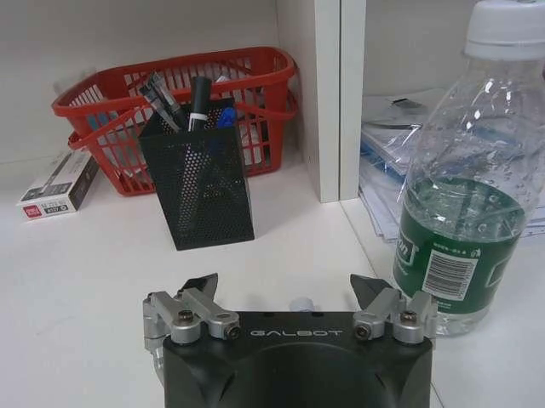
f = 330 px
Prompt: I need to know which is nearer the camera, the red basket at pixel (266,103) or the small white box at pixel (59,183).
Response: I'd say the red basket.

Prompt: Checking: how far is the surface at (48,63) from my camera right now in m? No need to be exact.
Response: 0.45 metres or so.

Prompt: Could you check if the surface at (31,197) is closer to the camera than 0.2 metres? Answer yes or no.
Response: no

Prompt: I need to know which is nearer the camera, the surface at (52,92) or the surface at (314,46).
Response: The surface at (314,46), it seems.

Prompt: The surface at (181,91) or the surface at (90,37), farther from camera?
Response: The more distant is the surface at (90,37).

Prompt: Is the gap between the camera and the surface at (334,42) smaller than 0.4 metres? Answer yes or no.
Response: yes

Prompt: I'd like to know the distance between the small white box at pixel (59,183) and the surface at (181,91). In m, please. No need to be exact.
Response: Just about 0.21 metres.

